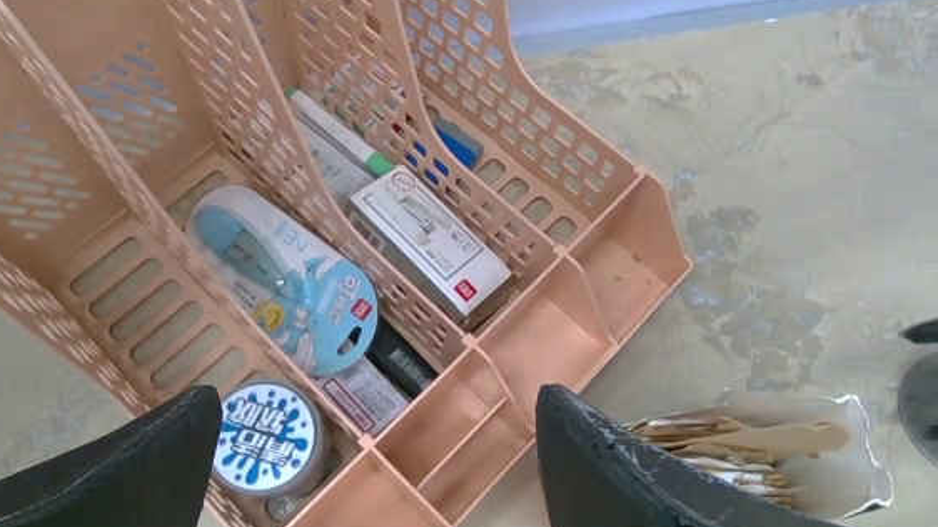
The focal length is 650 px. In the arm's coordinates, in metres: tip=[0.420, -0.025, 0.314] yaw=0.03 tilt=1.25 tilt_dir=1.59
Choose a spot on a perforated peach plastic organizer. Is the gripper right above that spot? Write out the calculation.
Perforated peach plastic organizer: at (438, 19)
Going straight down, the gripper lands at: (391, 516)
Offset right in the picture ~ 0.033 m
Offset up in the picture ~ 0.325 m
Picture right, in the arm's axes = (cos(yaw), sin(yaw)) = (cos(0.03), sin(0.03)) = (1.000, 0.030)
Picture up, in the arm's axes = (-sin(yaw), cos(yaw)) = (-0.030, 1.000)
Move = offset right * picture right + offset up * picture up = 0.033 * (1.000, 0.030) + 0.325 * (-0.030, 1.000) = (0.023, 0.326) m
Goal = tip + move = (0.420, -0.025) + (0.023, 0.326) = (0.443, 0.301) m
Length of the move = sqrt(0.023**2 + 0.326**2) = 0.327 m
Lined up (within 0.02 m)? 0.327 >= 0.02, so no
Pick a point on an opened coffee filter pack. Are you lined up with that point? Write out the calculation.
Opened coffee filter pack: at (763, 444)
Going straight down, the gripper lands at: (391, 516)
Offset right in the picture ~ 0.185 m
Offset up in the picture ~ 0.021 m
Picture right, in the arm's axes = (cos(yaw), sin(yaw)) = (cos(0.03), sin(0.03)) = (1.000, 0.030)
Picture up, in the arm's axes = (-sin(yaw), cos(yaw)) = (-0.030, 1.000)
Move = offset right * picture right + offset up * picture up = 0.185 * (1.000, 0.030) + 0.021 * (-0.030, 1.000) = (0.184, 0.027) m
Goal = tip + move = (0.420, -0.025) + (0.184, 0.027) = (0.604, 0.002) m
Length of the move = sqrt(0.184**2 + 0.027**2) = 0.186 m
Lined up (within 0.02 m)? 0.186 >= 0.02, so no
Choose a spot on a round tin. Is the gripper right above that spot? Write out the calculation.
Round tin: at (267, 444)
Going straight down, the gripper lands at: (391, 516)
Offset right in the picture ~ -0.067 m
Offset up in the picture ~ 0.032 m
Picture right, in the arm's axes = (cos(yaw), sin(yaw)) = (cos(0.03), sin(0.03)) = (1.000, 0.030)
Picture up, in the arm's axes = (-sin(yaw), cos(yaw)) = (-0.030, 1.000)
Move = offset right * picture right + offset up * picture up = -0.067 * (1.000, 0.030) + 0.032 * (-0.030, 1.000) = (-0.068, 0.030) m
Goal = tip + move = (0.420, -0.025) + (-0.068, 0.030) = (0.352, 0.005) m
Length of the move = sqrt((-0.068)**2 + 0.030**2) = 0.074 m
Lined up (within 0.02 m)? 0.074 >= 0.02, so no
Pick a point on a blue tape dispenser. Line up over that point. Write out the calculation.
Blue tape dispenser: at (287, 277)
Going straight down, the gripper lands at: (391, 516)
Offset right in the picture ~ -0.070 m
Offset up in the picture ~ 0.150 m
Picture right, in the arm's axes = (cos(yaw), sin(yaw)) = (cos(0.03), sin(0.03)) = (1.000, 0.030)
Picture up, in the arm's axes = (-sin(yaw), cos(yaw)) = (-0.030, 1.000)
Move = offset right * picture right + offset up * picture up = -0.070 * (1.000, 0.030) + 0.150 * (-0.030, 1.000) = (-0.075, 0.148) m
Goal = tip + move = (0.420, -0.025) + (-0.075, 0.148) = (0.345, 0.123) m
Length of the move = sqrt((-0.075)**2 + 0.148**2) = 0.166 m
Already lined up (within 0.02 m)? 0.166 >= 0.02, so no
